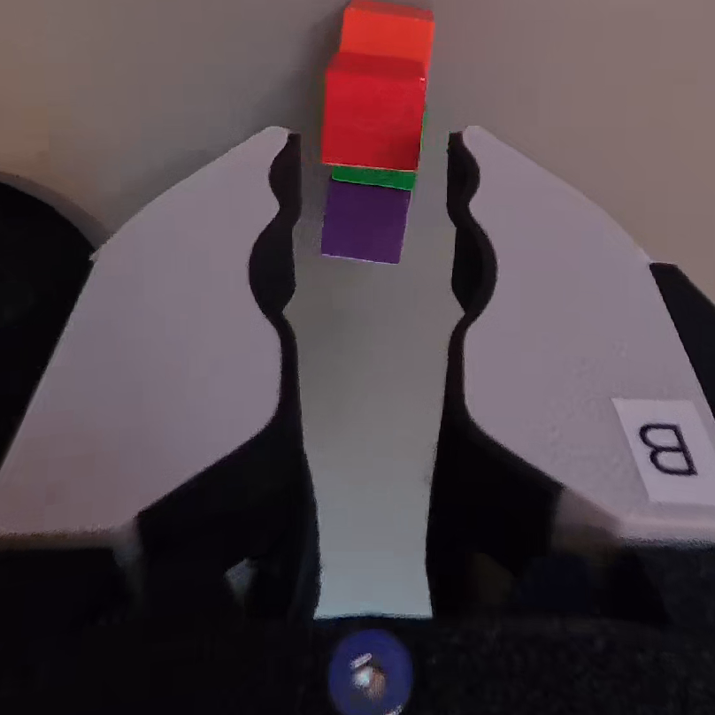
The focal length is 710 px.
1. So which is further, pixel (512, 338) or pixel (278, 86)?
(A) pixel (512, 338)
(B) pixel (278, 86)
B
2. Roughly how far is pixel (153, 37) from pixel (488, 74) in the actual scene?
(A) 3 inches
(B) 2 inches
A
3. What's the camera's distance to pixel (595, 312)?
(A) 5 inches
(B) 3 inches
B
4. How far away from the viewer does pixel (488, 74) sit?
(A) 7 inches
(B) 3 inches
A
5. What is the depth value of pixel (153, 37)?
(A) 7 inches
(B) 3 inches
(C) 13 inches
A
